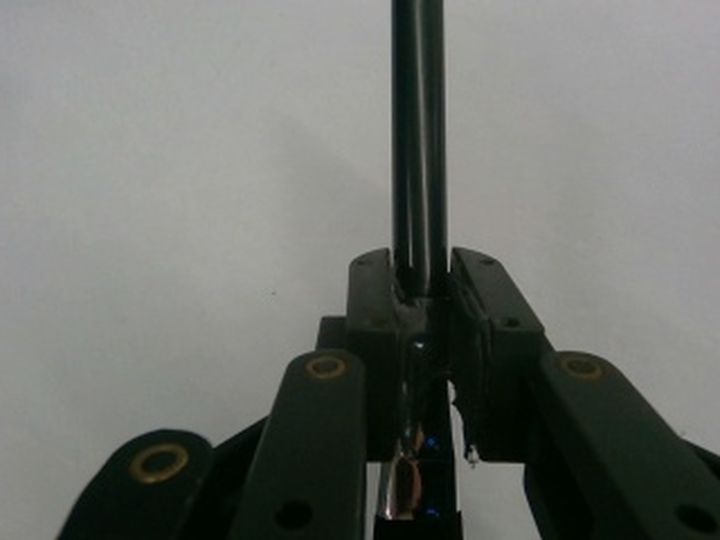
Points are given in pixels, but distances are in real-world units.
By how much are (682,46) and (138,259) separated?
9.13 inches

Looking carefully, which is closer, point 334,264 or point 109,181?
point 334,264

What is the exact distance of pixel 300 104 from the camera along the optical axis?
20.3 cm

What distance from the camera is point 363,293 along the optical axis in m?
0.089

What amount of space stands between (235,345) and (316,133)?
3.51 inches

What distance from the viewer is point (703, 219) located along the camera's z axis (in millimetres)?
170

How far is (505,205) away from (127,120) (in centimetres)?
16.2

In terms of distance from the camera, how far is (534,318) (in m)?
0.079

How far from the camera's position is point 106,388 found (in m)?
0.178

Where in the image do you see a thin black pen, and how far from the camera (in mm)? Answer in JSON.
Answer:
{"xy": [417, 145], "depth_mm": 92}

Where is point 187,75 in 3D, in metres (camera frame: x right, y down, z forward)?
(-0.075, -0.085, 0.214)

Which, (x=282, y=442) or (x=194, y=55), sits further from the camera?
(x=194, y=55)

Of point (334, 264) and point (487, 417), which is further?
point (334, 264)

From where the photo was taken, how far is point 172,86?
8.42 inches

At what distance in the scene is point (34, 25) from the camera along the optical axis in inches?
9.18

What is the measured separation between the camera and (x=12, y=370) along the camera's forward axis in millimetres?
184

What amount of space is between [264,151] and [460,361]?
0.141 m

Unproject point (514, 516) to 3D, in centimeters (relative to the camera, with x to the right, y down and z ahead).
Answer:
(4.8, 7.6, 15.0)
